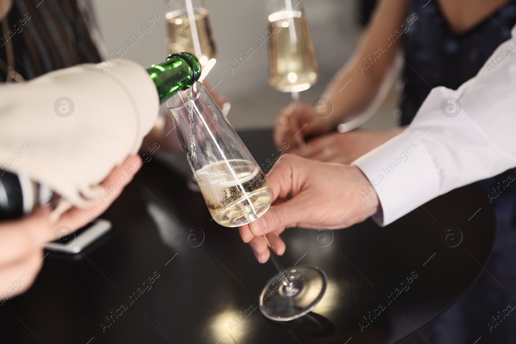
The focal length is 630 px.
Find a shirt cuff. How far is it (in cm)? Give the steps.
Pixel: (400, 176)
Edge pixels: (396, 219), (405, 129)
Apparent span = √((405 − 396)² + (219 − 129)²) = 90 px
Physical span ≈ 8.9 cm
Depth = focal length × physical span / apparent span = 630 × 8.9 / 90 = 62.3 cm
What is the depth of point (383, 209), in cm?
61.1
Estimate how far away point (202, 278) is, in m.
0.609
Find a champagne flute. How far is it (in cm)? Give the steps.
Pixel: (237, 195)
Edge pixels: (182, 92), (303, 314)
Apparent span = √((303 − 182)² + (314 − 92)²) = 253 px
Physical span ≈ 21.8 cm
Depth = focal length × physical span / apparent span = 630 × 21.8 / 253 = 54.3 cm
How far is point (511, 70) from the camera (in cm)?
61.3
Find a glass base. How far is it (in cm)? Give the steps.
Pixel: (293, 293)
Edge pixels: (262, 312), (325, 274)
Apparent span = √((325 − 262)² + (312 − 274)²) = 74 px
Physical span ≈ 6.9 cm
Depth = focal length × physical span / apparent span = 630 × 6.9 / 74 = 58.7 cm
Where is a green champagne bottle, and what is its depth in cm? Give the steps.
Pixel: (175, 74)
Edge pixels: (156, 85), (198, 60)
Apparent span = √((198 − 156)² + (85 − 60)²) = 49 px
Physical span ≈ 4.2 cm
Depth = focal length × physical span / apparent span = 630 × 4.2 / 49 = 54.0 cm
